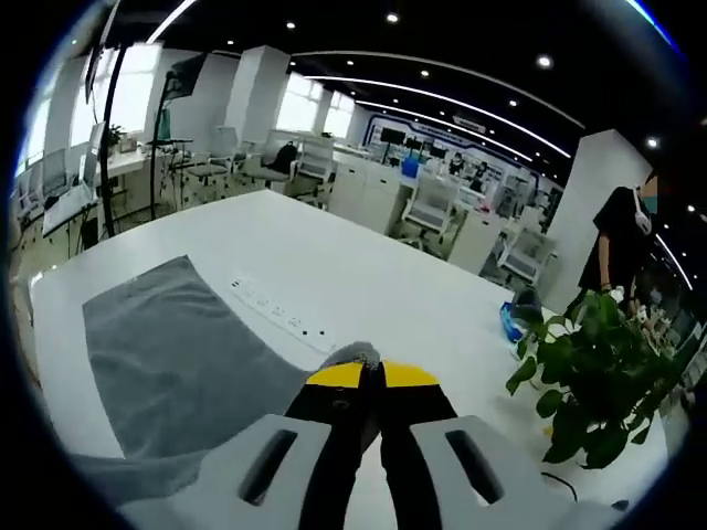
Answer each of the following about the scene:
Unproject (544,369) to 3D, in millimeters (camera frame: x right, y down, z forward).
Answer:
(315, 198, 291)

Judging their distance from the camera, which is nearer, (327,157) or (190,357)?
(190,357)

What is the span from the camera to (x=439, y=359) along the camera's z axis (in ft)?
1.46

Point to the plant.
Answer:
[595, 387]

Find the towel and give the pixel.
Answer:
[177, 364]

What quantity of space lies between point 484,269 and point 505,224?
25.18 inches

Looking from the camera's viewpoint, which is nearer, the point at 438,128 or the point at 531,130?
the point at 531,130

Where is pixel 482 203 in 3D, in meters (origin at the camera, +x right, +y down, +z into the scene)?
(1.602, -0.760, 2.918)

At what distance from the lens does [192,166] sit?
2235mm

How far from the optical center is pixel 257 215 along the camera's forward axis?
0.79 m

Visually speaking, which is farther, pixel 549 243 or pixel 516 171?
pixel 516 171

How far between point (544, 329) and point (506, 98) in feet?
14.90

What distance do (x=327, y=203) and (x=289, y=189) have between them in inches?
22.54

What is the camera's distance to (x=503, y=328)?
59.4 centimetres

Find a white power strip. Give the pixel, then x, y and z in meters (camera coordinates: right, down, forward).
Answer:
(278,314), at (-0.177, 0.112, 0.438)

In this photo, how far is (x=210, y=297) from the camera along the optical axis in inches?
15.97

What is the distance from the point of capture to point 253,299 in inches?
17.66

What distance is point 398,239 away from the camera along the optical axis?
2991 millimetres

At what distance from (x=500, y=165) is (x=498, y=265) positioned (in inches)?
177.72

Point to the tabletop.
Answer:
(365, 287)

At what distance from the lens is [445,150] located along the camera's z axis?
520.8cm
